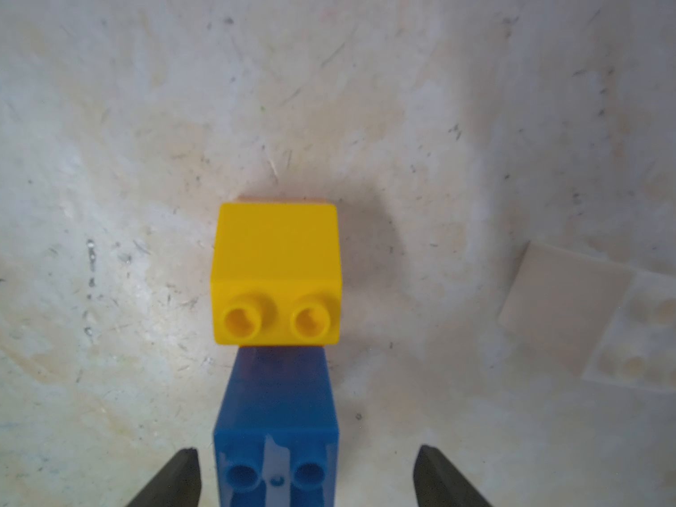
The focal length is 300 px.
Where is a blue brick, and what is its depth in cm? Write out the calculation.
Location: (275, 426)
Endpoints: (214, 441), (338, 441)
Span in the image = 338 - 214 = 124 px
True span ~ 3.0 cm
Distance from the camera = focal length * true span / span in the image = 300 * 3.0 / 124 = 7.3 cm
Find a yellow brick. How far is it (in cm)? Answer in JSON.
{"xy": [275, 264], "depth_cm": 7.1}
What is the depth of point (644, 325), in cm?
7.8
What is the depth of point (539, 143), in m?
0.10
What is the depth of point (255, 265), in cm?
7.0
